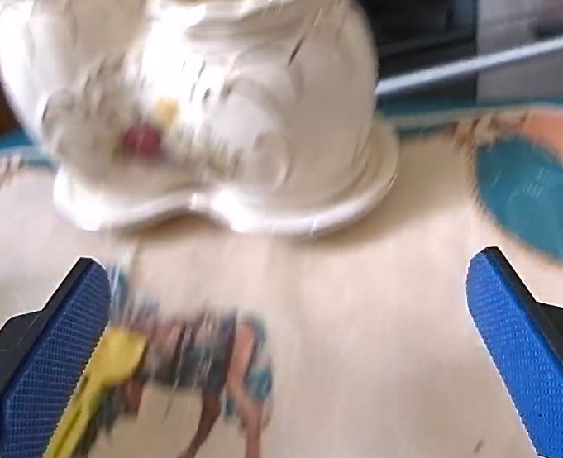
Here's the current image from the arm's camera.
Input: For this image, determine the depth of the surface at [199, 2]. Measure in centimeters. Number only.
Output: 20.6
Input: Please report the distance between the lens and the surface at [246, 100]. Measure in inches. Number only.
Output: 6.9
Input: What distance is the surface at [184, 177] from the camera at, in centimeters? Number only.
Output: 23.5
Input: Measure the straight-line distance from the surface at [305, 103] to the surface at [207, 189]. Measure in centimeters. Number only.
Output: 7.5
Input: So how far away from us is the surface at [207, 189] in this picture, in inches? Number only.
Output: 9.3
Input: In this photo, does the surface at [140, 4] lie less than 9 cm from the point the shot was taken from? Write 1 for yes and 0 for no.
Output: 0
